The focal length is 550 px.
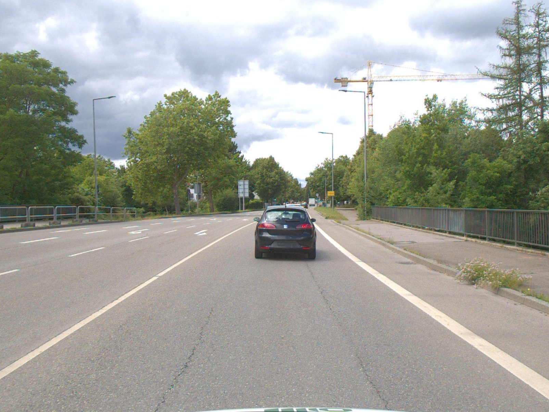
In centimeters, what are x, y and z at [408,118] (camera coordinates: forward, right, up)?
(3765, 914, 566)

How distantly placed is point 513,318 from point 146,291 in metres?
5.81

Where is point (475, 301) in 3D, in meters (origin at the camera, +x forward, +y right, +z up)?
(8.82, 3.21, -1.45)

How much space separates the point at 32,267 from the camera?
1284 cm

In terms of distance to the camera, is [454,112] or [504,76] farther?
[454,112]

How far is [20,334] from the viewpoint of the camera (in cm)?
639

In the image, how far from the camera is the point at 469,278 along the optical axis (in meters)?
11.0

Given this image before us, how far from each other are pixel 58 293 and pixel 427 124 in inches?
1295

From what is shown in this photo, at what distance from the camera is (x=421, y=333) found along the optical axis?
658cm

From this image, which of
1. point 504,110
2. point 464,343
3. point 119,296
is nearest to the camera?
point 464,343

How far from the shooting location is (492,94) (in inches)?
1551

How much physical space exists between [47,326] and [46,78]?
115 feet

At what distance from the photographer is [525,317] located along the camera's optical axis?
7607mm

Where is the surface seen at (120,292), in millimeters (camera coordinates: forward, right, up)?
(9428, -2602, -1392)

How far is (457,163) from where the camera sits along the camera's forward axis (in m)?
37.9

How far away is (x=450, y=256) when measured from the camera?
578 inches

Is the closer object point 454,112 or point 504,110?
point 504,110

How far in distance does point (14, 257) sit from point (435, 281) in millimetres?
10915

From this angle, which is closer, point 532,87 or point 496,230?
point 496,230

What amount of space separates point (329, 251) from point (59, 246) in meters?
8.96

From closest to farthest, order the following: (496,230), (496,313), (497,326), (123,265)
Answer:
(497,326)
(496,313)
(123,265)
(496,230)

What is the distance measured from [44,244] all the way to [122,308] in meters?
12.5

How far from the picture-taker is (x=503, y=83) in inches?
1546
